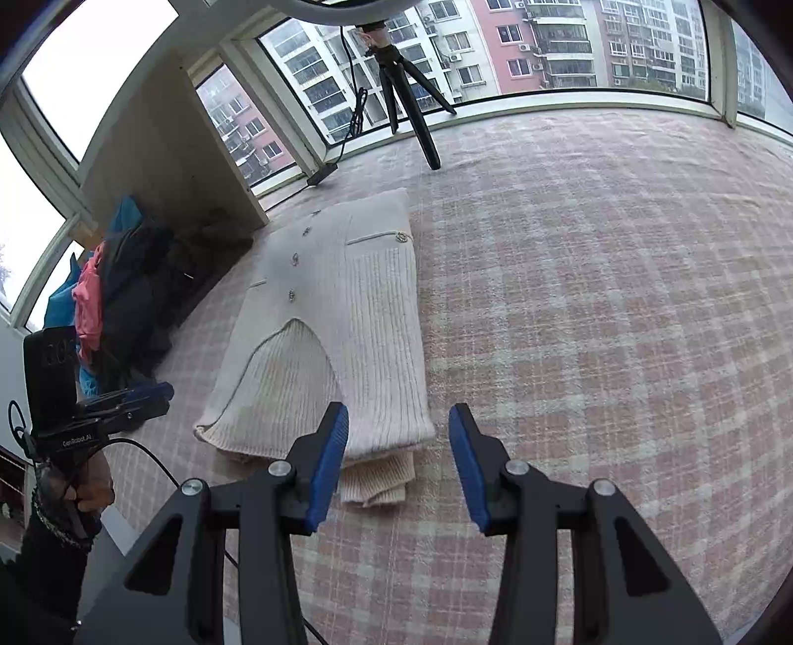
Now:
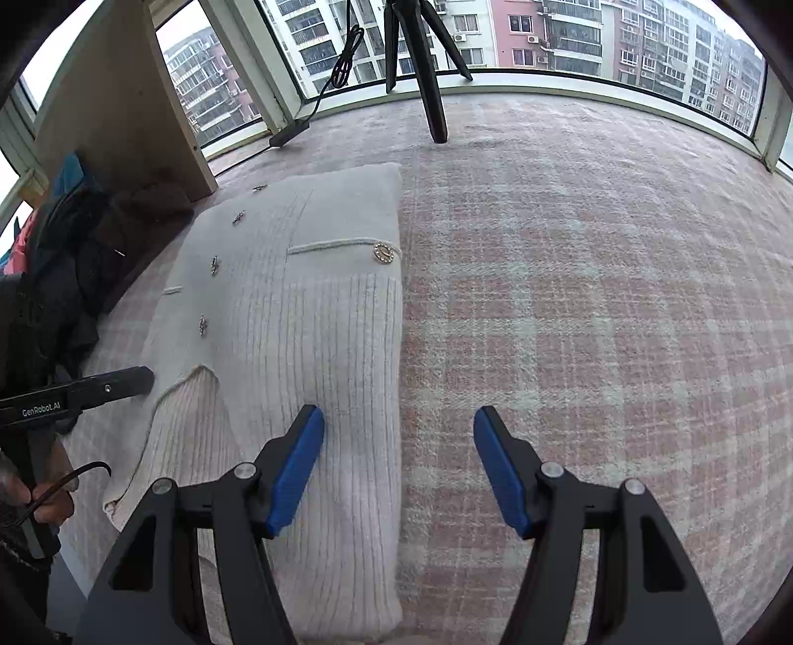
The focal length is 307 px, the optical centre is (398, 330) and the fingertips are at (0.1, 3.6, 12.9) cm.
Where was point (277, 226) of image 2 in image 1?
[336, 231]
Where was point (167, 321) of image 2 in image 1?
[257, 303]
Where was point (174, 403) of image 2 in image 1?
[267, 348]
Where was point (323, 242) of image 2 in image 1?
[366, 236]
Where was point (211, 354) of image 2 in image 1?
[299, 311]
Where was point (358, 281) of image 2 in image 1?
[389, 252]
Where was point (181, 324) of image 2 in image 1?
[268, 302]
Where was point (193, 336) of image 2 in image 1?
[280, 306]
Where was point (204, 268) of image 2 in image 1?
[286, 263]
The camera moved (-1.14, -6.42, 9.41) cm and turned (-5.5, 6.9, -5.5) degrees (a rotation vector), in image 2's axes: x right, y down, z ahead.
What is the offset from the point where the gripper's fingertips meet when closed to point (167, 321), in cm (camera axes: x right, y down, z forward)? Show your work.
Match in image 1: (257, 303)
Lens distortion: significant, but it mostly cancels in the depth
With the camera's turn undone = (257, 303) rotated by (5.5, -6.9, 5.5) degrees = (212, 254)
Shift in y = 254 − 321 = -67 px
Pixels from centre = 254 − 330 = -76 px
Depth = (focal length × move down − pixels from centre × move ahead) / shift = (307 × (-6.42) − (-76) × 9.41) / (-67) = (-1970.94 − (-715.16)) / (-67) = -1255.78 / (-67) = 18.7 cm
Right of the camera ≈ -17.8 cm
Down from the camera ≈ -0.7 cm
Offset = (right, down, depth) − fingertips = (-17.8, -0.7, 18.7) − (0.1, 3.6, 12.9) = (-17.9, -4.3, 5.8) cm
Would closing now pinch that exact spot? no
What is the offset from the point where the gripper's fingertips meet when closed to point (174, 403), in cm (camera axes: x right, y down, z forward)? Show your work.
Match in image 1: (267, 348)
Lens distortion: too large to triangulate
Depth by eye ≈ 14.9 cm
Right of the camera ≈ -13.9 cm
Down from the camera ≈ 4.5 cm
Offset = (right, down, depth) − fingertips = (-13.9, 4.5, 14.9) − (0.1, 3.6, 12.9) = (-14.0, 0.9, 2.0) cm
Would closing now pinch that exact spot? no
